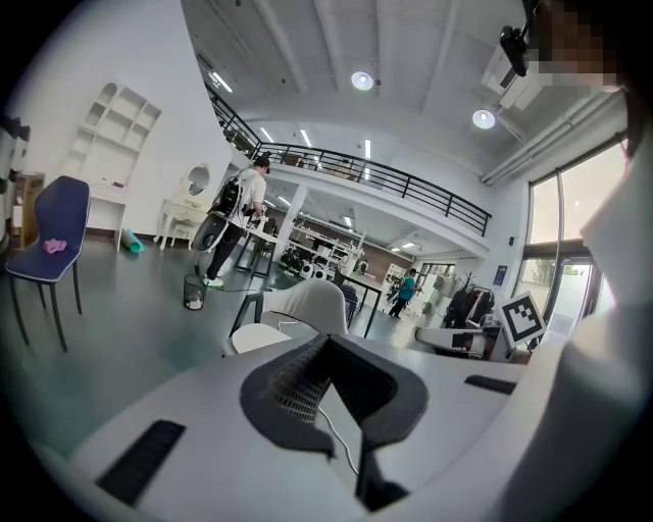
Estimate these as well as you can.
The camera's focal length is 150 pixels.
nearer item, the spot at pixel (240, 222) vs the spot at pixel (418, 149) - the spot at pixel (240, 222)
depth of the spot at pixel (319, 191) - 4.08 metres
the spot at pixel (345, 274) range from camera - 1.99 metres
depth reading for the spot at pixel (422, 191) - 3.51 metres
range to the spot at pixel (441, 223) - 3.16 metres
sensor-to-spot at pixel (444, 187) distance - 3.46 metres
